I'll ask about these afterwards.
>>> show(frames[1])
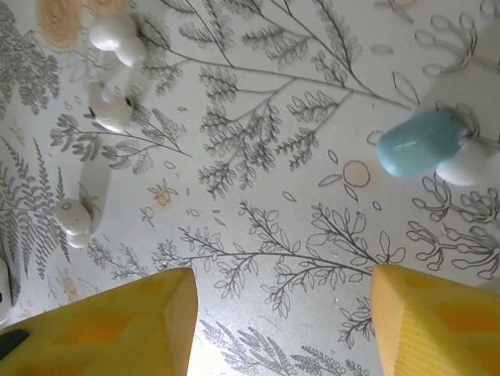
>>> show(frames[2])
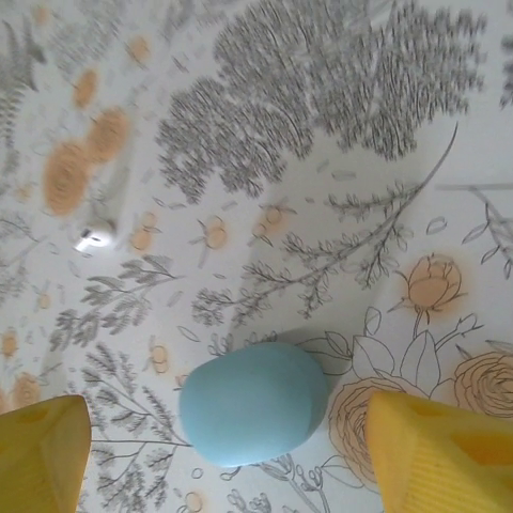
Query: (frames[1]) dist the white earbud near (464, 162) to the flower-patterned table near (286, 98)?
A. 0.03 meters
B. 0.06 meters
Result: B
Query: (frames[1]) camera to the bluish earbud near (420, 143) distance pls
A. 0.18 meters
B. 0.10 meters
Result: B
